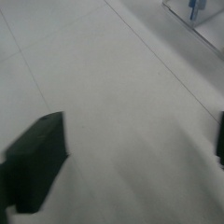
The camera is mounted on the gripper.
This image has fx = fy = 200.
Input: Pick the nearer of pixel (123, 212) and pixel (145, 67).
Output: pixel (123, 212)
Input: Which has the larger depth value, pixel (102, 29) or pixel (155, 189)?
Output: pixel (102, 29)
Input: Find the depth of pixel (20, 119). I need it in cm. Digits only.
Output: 15.7
Input: What's the depth to pixel (109, 186)? I need it in cm. Digits only.
Output: 12.4
